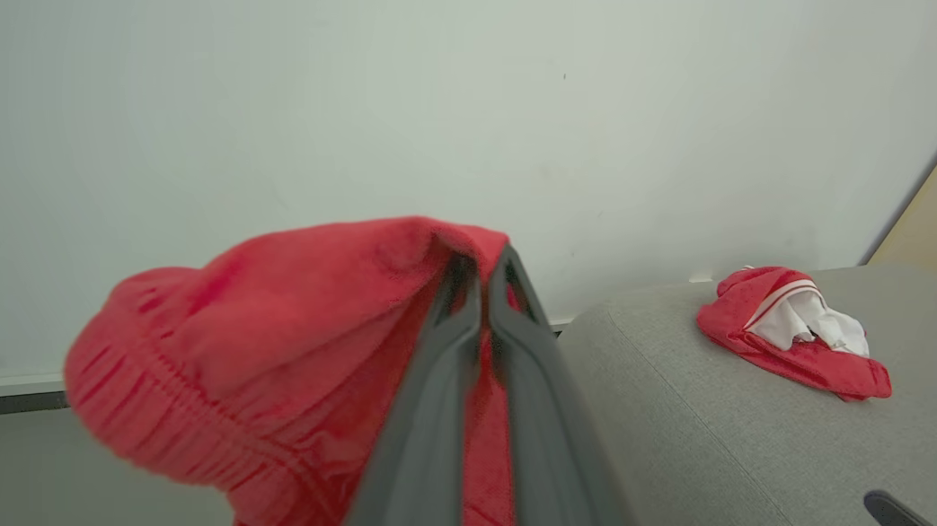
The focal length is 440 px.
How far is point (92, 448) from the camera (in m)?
0.60
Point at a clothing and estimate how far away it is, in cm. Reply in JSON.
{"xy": [771, 307], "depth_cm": 53.8}
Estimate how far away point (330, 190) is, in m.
0.64
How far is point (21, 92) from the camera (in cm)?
45.2
